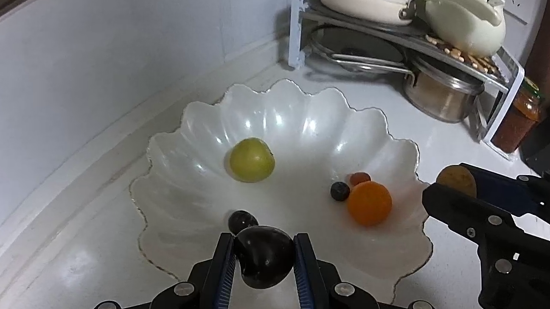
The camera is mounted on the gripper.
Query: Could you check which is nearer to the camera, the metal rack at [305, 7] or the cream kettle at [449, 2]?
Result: the cream kettle
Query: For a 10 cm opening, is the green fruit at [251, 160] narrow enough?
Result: yes
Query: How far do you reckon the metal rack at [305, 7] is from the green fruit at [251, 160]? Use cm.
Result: about 31.2 cm
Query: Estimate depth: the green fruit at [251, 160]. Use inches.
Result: about 10.4 in
